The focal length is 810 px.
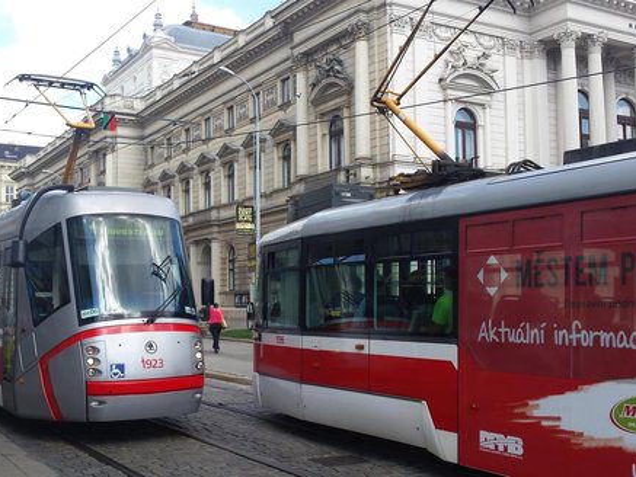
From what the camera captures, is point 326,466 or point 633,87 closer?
point 326,466

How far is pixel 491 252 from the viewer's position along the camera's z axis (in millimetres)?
7316

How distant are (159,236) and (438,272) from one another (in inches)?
158

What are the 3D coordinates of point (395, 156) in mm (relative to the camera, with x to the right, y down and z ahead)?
(3216, -3432, 33848)

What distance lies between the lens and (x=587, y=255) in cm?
641

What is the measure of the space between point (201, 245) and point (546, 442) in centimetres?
4522

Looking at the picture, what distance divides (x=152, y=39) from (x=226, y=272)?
28432mm

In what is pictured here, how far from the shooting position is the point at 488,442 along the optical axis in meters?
7.14

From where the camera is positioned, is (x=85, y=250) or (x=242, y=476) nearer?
(x=242, y=476)

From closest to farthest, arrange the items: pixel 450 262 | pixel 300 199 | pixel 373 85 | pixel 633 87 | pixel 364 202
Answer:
pixel 450 262 < pixel 364 202 < pixel 300 199 < pixel 373 85 < pixel 633 87

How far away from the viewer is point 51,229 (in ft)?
32.8

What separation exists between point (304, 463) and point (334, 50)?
30.7 meters

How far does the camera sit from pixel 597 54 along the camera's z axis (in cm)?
3782

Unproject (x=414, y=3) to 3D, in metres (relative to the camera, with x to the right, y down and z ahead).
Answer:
(4.17, -10.22, 35.27)

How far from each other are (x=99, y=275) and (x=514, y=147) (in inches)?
1193

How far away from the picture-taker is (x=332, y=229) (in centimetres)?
975

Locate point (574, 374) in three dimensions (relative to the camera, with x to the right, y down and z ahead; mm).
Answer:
(2011, 1069, 6395)

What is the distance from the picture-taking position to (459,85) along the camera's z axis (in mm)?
35310

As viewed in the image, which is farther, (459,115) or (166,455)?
(459,115)

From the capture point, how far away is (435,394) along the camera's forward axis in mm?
7757

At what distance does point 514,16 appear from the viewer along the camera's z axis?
3759 cm

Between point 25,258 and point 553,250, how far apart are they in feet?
22.0

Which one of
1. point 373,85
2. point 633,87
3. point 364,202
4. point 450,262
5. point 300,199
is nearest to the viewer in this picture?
point 450,262
